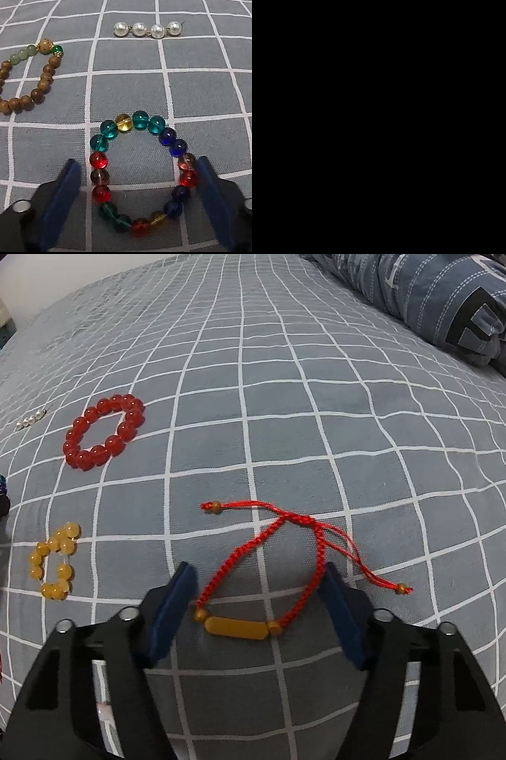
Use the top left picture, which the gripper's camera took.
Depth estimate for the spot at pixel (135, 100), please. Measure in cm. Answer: Its depth is about 13.6 cm.
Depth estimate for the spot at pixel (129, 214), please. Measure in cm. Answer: Its depth is about 10.8 cm.
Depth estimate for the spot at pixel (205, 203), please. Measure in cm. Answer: Its depth is about 9.3 cm.
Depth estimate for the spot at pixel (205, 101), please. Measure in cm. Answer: Its depth is about 13.5 cm.
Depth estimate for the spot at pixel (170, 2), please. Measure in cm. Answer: Its depth is about 18.7 cm.
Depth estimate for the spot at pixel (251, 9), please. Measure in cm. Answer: Its depth is about 18.7 cm.
